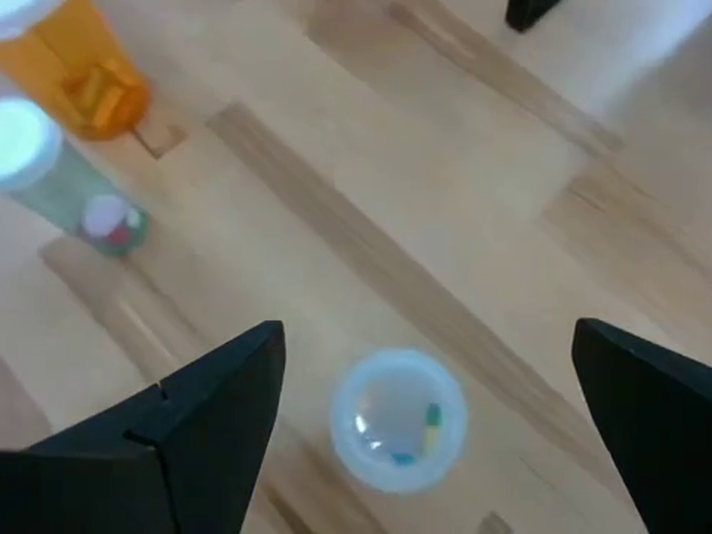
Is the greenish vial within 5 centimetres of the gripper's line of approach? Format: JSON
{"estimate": false}
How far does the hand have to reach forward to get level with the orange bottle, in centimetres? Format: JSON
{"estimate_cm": 8.8}
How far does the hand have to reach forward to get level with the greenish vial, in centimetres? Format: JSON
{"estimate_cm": 4.4}
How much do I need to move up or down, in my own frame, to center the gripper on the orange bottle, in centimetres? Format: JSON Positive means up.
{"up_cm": 6.1}
